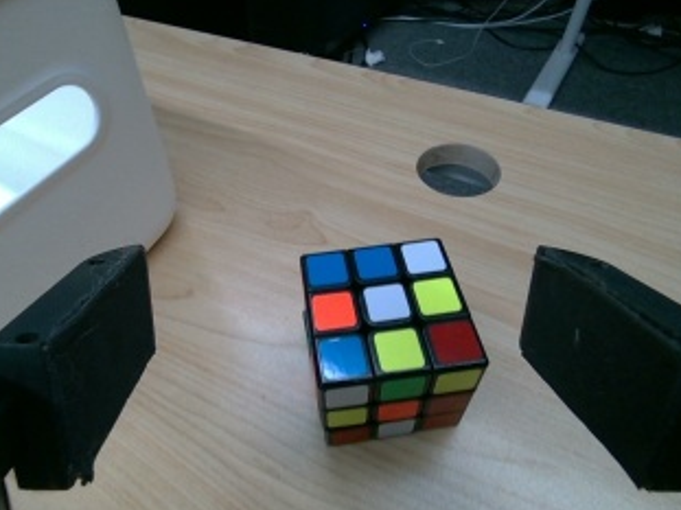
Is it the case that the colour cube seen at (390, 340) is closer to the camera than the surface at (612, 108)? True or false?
true

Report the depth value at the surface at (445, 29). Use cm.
169.0 cm.

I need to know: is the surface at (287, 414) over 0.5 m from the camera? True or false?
false

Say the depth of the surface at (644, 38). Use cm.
165.1 cm or so.

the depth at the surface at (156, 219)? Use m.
Maybe 0.240 m.

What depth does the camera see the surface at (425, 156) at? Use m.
The camera is 0.315 m from the surface at (425, 156).

